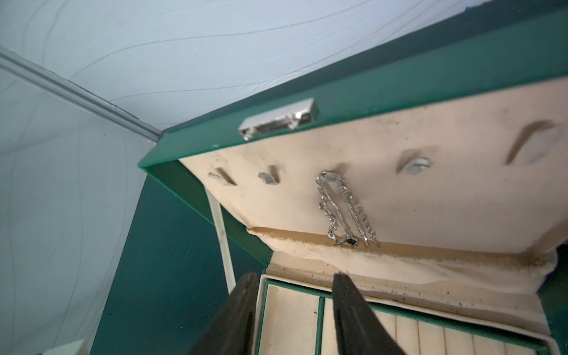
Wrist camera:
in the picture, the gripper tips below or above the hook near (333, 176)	Below
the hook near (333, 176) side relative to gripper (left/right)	Right
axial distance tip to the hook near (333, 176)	1.8 inches
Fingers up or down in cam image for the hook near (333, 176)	Up
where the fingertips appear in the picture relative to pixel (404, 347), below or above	Above
